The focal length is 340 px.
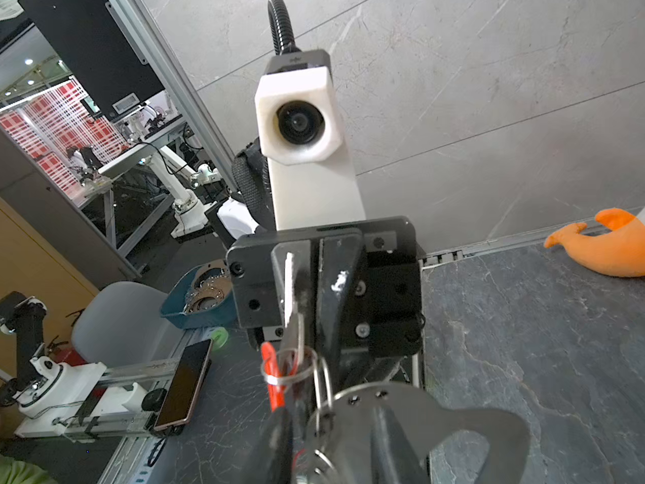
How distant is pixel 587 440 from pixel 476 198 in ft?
1.287

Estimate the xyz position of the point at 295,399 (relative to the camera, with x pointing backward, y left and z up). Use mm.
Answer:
(-109, 8, -46)

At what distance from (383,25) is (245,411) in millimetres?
629

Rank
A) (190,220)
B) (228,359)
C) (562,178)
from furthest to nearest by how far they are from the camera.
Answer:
1. (190,220)
2. (228,359)
3. (562,178)

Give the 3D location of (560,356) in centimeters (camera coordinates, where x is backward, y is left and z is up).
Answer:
(-44.0, -31.0, -13.9)

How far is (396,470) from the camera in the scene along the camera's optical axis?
0.227 ft

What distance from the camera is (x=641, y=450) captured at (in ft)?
1.136

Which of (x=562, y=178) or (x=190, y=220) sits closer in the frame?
(x=562, y=178)

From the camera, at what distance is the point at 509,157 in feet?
1.929

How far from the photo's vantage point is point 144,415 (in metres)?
0.672

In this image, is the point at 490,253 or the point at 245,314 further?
the point at 490,253

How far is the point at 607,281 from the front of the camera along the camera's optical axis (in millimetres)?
479

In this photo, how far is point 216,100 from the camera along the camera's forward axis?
62.4 cm

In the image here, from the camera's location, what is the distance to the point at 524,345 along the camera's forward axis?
469 mm

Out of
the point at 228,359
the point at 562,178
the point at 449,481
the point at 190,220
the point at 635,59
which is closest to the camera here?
the point at 449,481

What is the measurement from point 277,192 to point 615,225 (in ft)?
1.749

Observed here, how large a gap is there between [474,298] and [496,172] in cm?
22.2

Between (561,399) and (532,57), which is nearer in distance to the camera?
(561,399)

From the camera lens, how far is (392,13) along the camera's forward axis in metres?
0.494

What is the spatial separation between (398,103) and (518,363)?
0.414 m

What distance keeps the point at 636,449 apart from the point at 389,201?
1.553ft

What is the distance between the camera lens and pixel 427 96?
1.819 feet

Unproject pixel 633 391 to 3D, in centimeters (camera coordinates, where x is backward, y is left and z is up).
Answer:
(-38.2, -35.1, -15.7)
